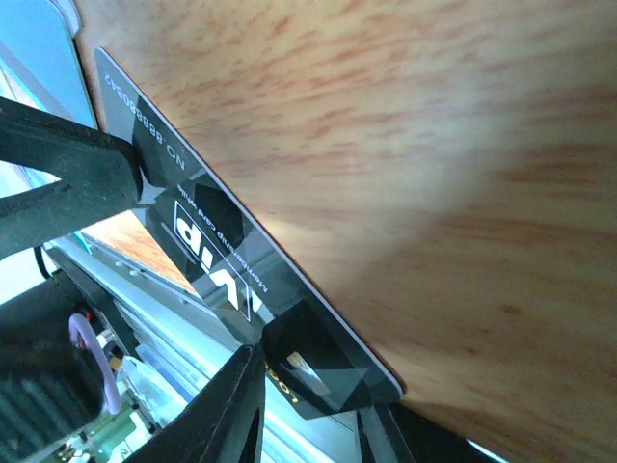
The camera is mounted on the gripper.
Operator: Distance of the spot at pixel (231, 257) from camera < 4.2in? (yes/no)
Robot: yes
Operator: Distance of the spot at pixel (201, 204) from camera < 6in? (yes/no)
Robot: yes
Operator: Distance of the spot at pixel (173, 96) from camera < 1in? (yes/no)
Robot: no
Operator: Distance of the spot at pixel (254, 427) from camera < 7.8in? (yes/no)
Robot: yes
